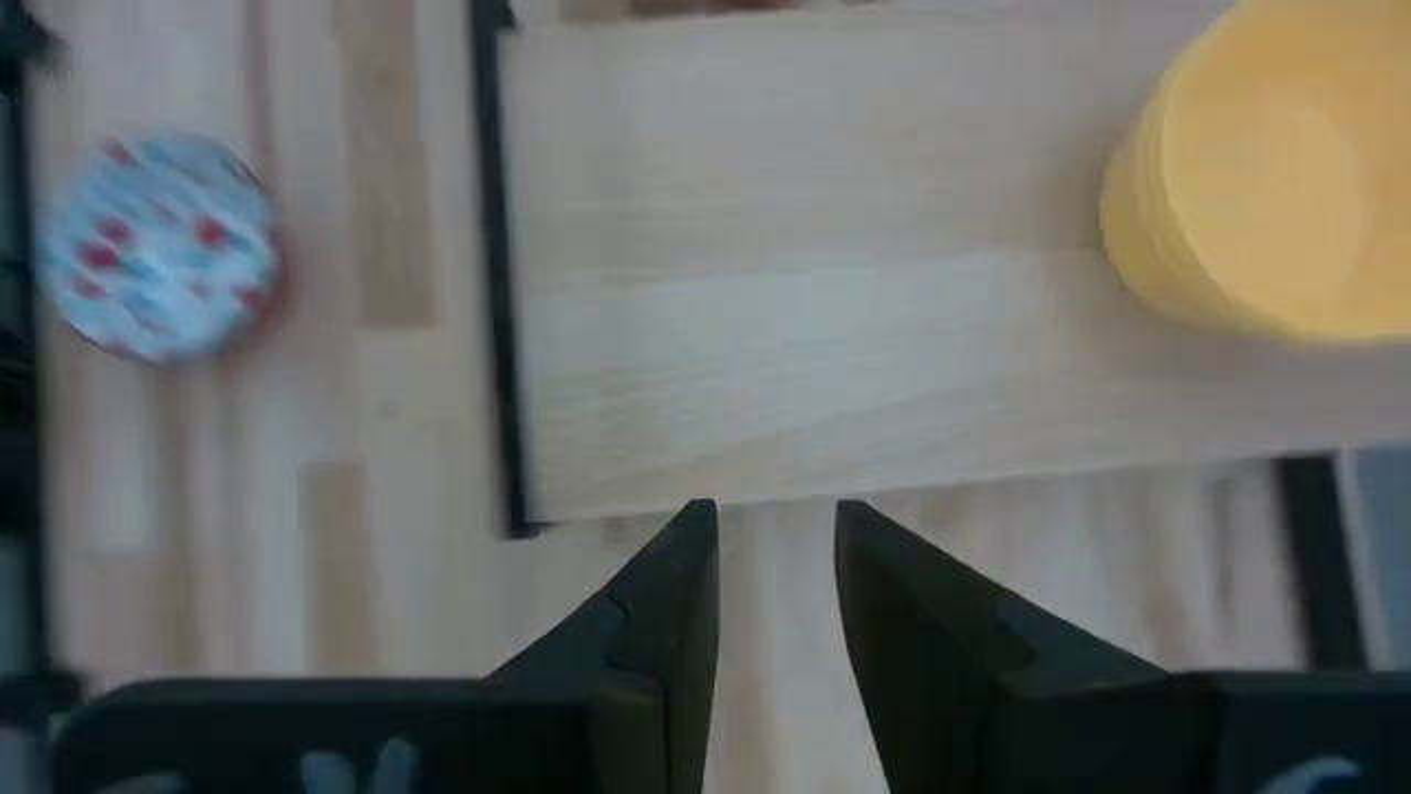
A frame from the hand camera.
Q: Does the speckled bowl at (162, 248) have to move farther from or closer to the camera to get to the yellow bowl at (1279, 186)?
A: Closer.
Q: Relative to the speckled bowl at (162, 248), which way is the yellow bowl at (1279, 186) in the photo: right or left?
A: Right.
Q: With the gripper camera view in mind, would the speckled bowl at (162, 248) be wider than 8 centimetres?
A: Yes.
